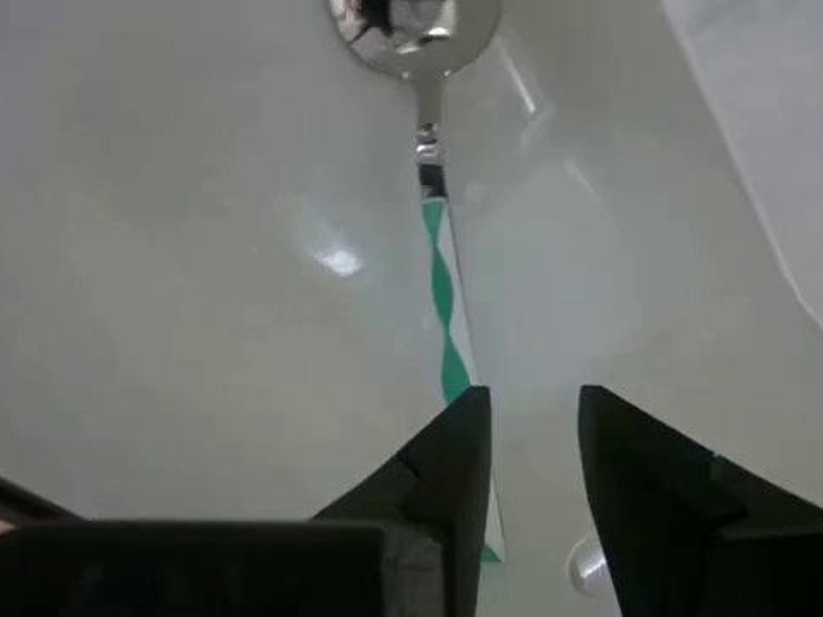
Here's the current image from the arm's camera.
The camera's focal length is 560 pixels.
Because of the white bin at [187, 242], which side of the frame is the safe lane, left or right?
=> Right
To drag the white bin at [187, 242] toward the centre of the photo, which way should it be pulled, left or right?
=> Right
